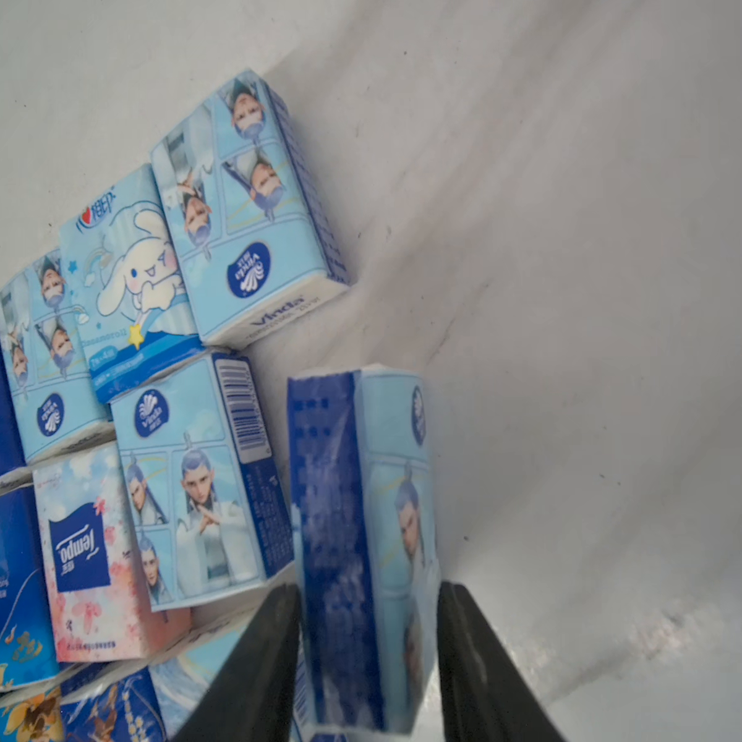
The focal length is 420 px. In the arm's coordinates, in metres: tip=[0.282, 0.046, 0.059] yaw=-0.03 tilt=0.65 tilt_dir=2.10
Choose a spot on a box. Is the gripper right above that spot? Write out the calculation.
Box: pixel (192, 436)
Where the gripper would land: (368, 607)
Offset right in the image ≈ -0.071 m
Offset up in the image ≈ 0.032 m
Image right, in the arm's axes = (cos(yaw), sin(yaw)) = (cos(-0.03), sin(-0.03)) = (1.000, -0.030)
Image up, in the arm's axes = (-sin(yaw), cos(yaw)) = (0.030, 1.000)
Move = offset right × image right + offset up × image up = -0.071 × (1.000, -0.030) + 0.032 × (0.030, 1.000) = (-0.070, 0.034) m
New position = tip + move = (0.282, 0.046) + (-0.070, 0.034) = (0.212, 0.080) m
Length of the move = √((-0.070)² + 0.034²) = 0.078 m
Lined up (within 0.02 m)? 0.078 ≥ 0.02, so no
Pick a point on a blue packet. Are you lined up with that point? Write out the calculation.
Blue packet: pixel (126, 289)
Where the gripper would land: (368, 607)
Offset right in the image ≈ -0.101 m
Offset up in the image ≈ 0.081 m
Image right, in the arm's axes = (cos(yaw), sin(yaw)) = (cos(-0.03), sin(-0.03)) = (1.000, -0.030)
Image up, in the arm's axes = (-sin(yaw), cos(yaw)) = (0.030, 1.000)
Move = offset right × image right + offset up × image up = -0.101 × (1.000, -0.030) + 0.081 × (0.030, 1.000) = (-0.099, 0.084) m
New position = tip + move = (0.282, 0.046) + (-0.099, 0.084) = (0.183, 0.130) m
Length of the move = √((-0.099)² + 0.084²) = 0.130 m
Lined up (within 0.02 m)? 0.130 ≥ 0.02, so no
